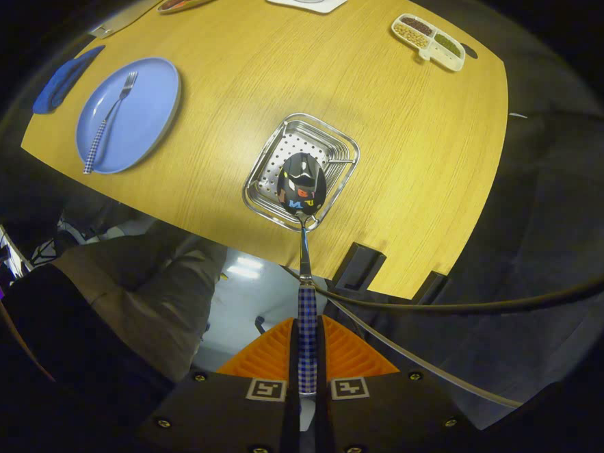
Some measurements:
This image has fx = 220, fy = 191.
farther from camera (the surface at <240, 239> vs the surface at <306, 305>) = surface at <240, 239>
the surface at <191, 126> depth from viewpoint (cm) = 24
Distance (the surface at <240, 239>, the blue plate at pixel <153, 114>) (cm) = 24
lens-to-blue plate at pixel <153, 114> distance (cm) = 22
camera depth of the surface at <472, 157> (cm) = 29
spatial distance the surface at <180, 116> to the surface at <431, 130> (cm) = 36
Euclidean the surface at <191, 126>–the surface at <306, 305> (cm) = 27
